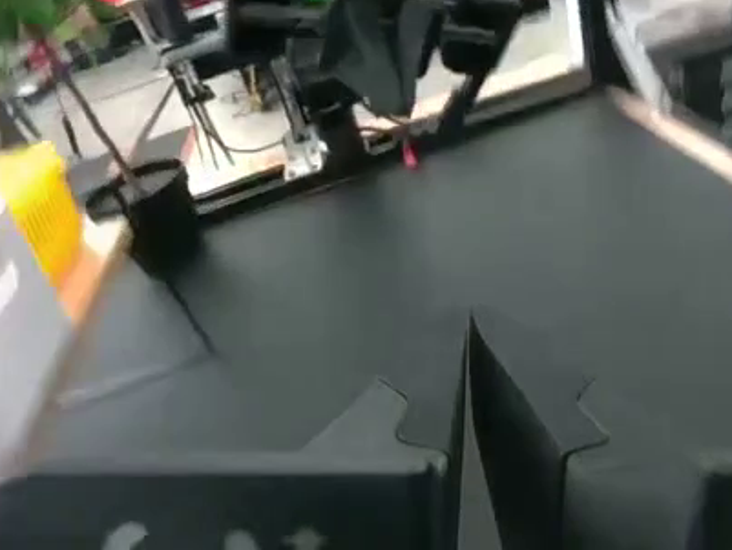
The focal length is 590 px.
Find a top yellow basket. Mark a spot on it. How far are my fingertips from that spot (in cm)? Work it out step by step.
Where the fingertips would meet: at (467, 329), depth: about 11.0 cm
Top yellow basket: at (24, 172), depth: about 38.8 cm
Forward = object depth - fingertip depth = 38.8 - 11.0 = 27.8 cm
Right of the fingertips: about -26.6 cm
Down from the fingertips: about -5.5 cm
Distance = sqrt(forward^2 + right^2 + down^2) = sqrt(27.8^2 + (-26.6)^2 + (-5.5)^2) = 38.9 cm
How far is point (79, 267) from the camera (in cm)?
39.1
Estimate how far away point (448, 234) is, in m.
0.548
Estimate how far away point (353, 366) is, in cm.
44.6
